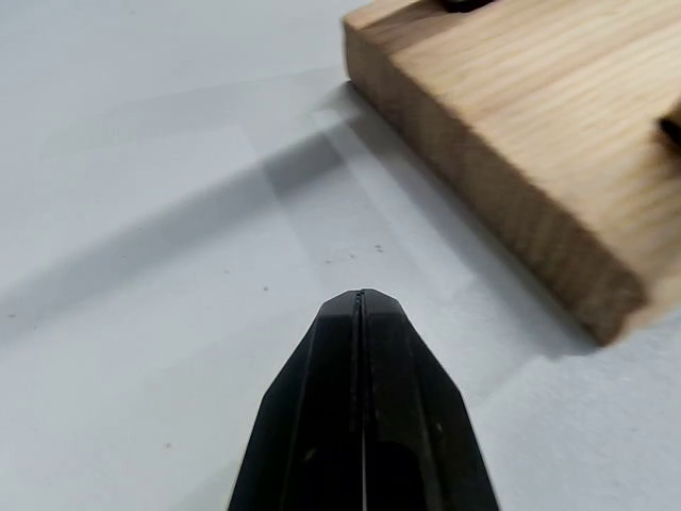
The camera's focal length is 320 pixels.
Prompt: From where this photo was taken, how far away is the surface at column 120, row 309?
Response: about 115 millimetres

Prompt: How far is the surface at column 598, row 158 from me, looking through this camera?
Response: about 95 millimetres

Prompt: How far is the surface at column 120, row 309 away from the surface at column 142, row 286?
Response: about 10 millimetres

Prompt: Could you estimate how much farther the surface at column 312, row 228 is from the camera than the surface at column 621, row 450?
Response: about 41 millimetres

